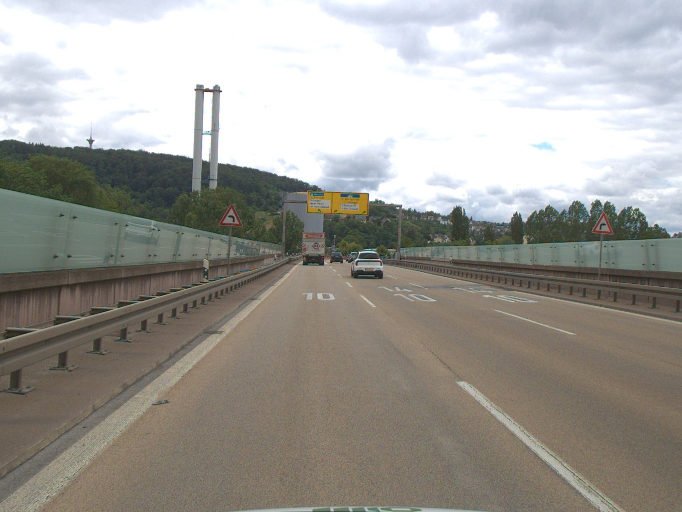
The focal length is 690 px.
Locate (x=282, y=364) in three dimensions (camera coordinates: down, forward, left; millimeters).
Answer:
(1453, 9728, 825)

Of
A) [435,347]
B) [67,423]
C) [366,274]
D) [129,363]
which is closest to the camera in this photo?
[67,423]

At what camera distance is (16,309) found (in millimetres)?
9028

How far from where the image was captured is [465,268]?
45.5 meters

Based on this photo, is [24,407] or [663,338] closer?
[24,407]

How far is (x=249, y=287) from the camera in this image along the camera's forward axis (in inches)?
1125

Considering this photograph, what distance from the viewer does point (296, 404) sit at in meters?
7.10

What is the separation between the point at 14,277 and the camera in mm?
8620

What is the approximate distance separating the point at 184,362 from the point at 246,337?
2899 mm

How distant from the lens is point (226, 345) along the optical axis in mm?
11580

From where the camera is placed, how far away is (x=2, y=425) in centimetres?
567

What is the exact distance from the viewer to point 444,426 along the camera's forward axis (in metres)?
6.26

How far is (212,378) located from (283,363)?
1.47m

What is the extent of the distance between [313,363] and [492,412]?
3453 millimetres

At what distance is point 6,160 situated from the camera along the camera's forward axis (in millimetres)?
73155

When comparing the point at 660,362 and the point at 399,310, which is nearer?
the point at 660,362

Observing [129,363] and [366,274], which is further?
[366,274]

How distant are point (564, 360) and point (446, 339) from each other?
2633mm

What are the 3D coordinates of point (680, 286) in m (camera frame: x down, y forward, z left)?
(0.88, 21.33, -10.45)

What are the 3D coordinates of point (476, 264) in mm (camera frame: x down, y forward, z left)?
(553, 47895, -9386)

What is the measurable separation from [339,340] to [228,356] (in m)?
2.73

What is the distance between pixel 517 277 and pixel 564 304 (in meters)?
11.2

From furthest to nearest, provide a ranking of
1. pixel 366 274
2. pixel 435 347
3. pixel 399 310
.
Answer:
1. pixel 366 274
2. pixel 399 310
3. pixel 435 347
